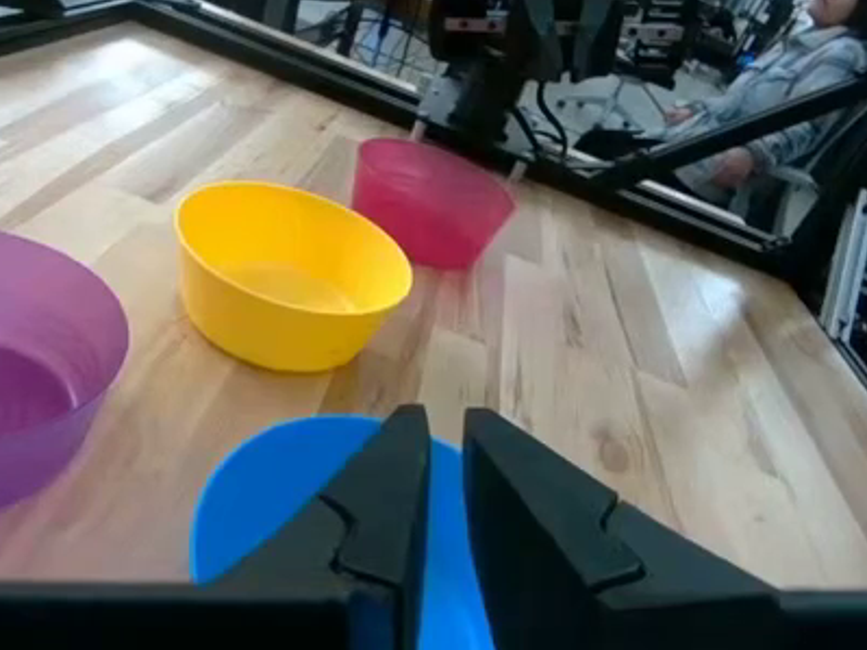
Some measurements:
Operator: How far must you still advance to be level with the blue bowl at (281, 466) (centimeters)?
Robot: 10.9
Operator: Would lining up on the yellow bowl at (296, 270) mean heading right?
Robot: no
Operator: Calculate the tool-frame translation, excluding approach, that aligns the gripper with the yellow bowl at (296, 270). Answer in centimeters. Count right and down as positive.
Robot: -6.2, 5.0
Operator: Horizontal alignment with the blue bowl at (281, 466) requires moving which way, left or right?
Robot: left
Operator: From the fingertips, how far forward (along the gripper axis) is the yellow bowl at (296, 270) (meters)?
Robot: 0.295
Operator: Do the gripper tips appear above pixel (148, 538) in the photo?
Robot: yes
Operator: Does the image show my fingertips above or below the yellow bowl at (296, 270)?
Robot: below
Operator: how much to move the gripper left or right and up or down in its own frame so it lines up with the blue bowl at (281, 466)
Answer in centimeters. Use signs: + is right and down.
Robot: -4.5, 6.7
